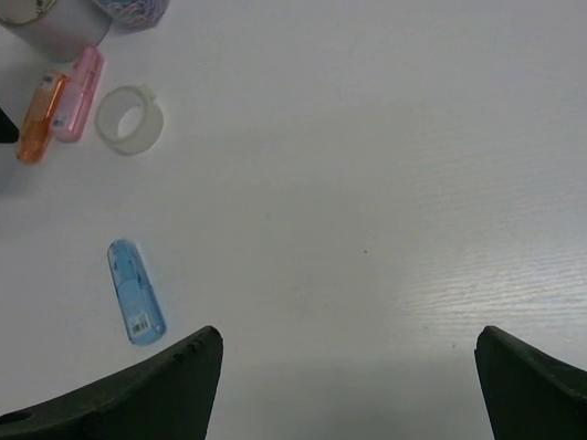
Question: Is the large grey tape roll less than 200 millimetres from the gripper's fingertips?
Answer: no

